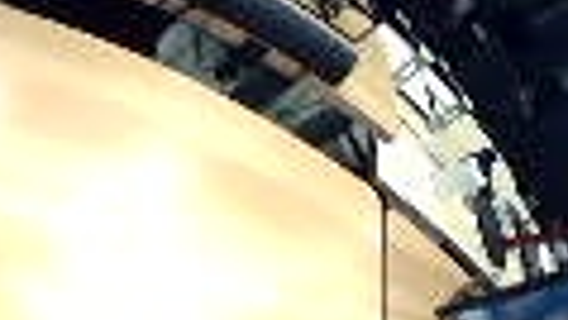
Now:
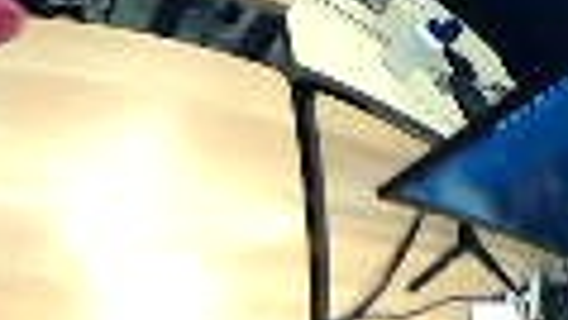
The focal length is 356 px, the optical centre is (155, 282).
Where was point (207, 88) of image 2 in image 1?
[332, 199]
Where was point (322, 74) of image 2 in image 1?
[394, 190]
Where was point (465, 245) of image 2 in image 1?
out of view
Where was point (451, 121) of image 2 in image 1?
[473, 244]
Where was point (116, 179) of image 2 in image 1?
[272, 269]
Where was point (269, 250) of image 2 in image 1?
out of view
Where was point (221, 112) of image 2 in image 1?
[340, 223]
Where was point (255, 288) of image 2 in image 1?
out of view
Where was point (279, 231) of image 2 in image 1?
out of view
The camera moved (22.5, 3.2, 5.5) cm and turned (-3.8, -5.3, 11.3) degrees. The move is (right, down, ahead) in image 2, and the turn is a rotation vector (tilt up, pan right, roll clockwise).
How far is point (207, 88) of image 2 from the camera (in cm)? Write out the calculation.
Same point in image 1: (332, 199)
Lens distortion: too large to triangulate
Depth ≈ 43.0 cm
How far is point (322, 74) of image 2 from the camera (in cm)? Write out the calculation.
Same point in image 1: (394, 190)
Lens distortion: too large to triangulate
Depth ≈ 55.6 cm
